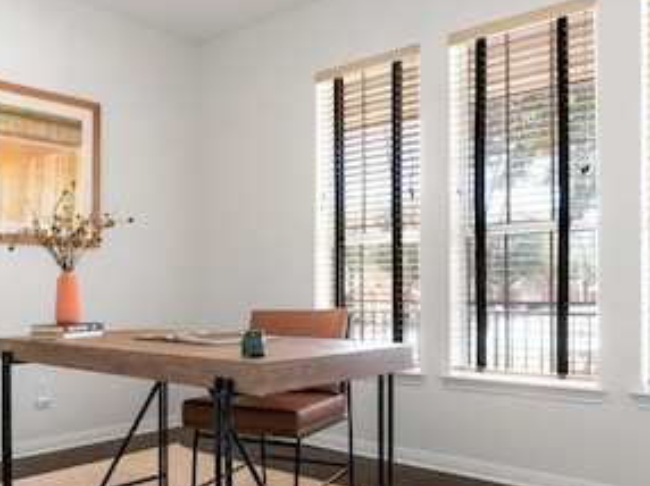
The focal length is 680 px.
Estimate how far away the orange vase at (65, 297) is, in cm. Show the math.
Opposite edges: (67, 270), (67, 326)
Real span ~ 22.7 cm
Span in the image = 326 - 270 = 56 px
Distance = focal length * real span / span in the image = 680 * 22.7 / 56 = 275.6 cm
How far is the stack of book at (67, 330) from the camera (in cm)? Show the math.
Opposite edges: (30, 330), (104, 330)
Real span ~ 30.4 cm
Span in the image = 104 - 30 = 74 px
Distance = focal length * real span / span in the image = 680 * 30.4 / 74 = 279.4 cm
